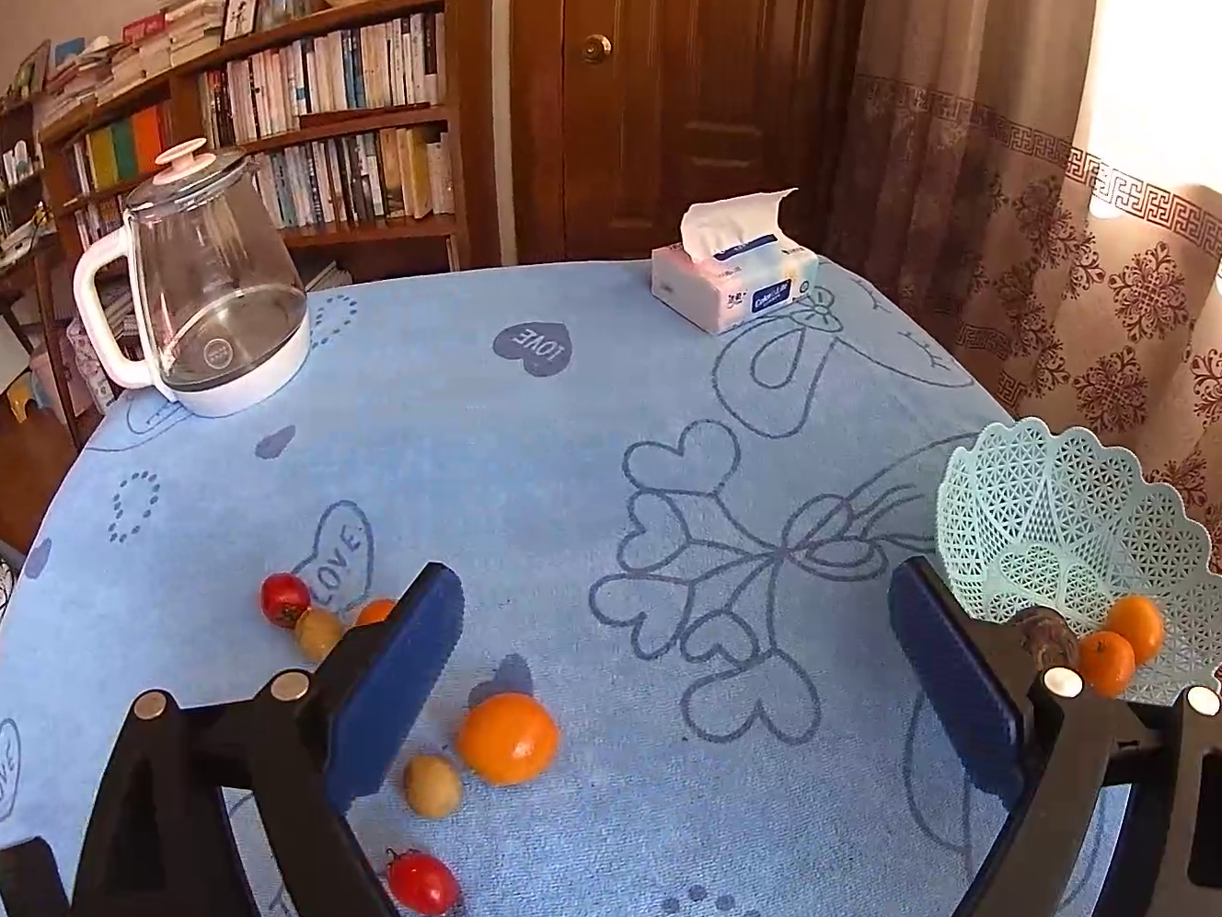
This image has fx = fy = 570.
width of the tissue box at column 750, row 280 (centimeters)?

6.5 cm

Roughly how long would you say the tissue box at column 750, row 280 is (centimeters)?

15.1 cm

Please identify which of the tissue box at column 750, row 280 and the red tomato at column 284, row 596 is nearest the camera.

The red tomato

